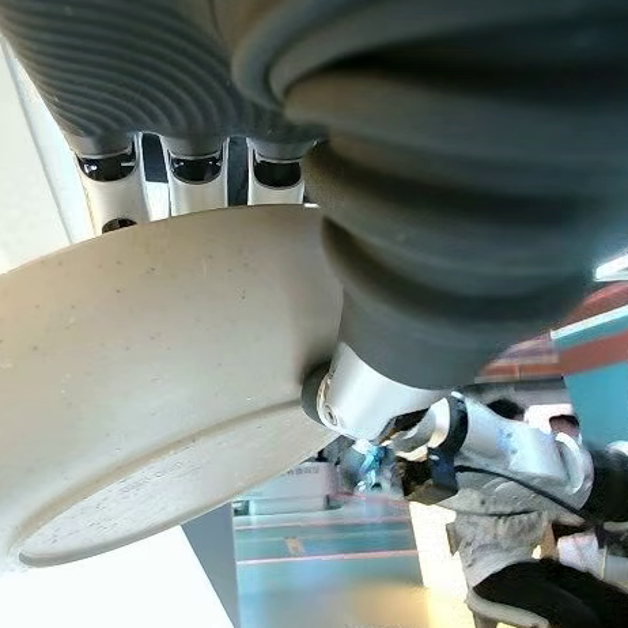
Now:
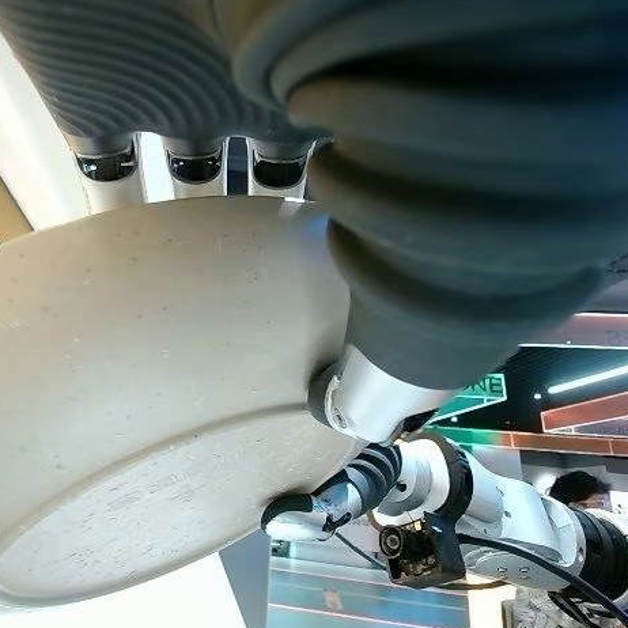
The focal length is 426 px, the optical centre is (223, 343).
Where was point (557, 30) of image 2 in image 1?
on the gripper
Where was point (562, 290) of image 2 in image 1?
on the gripper
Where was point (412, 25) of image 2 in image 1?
on the gripper
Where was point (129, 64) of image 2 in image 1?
on the gripper
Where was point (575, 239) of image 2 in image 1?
on the gripper
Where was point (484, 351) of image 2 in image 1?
on the gripper
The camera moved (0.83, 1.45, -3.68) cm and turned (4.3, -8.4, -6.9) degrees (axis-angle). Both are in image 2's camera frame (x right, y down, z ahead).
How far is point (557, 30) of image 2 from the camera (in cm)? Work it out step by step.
Match in image 1: it moves with the camera, so can't triangulate
Depth by eye ~ 4.0 cm
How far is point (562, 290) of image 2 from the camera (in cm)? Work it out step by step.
Match in image 1: it moves with the camera, so can't triangulate
Depth by eye ~ 6.1 cm
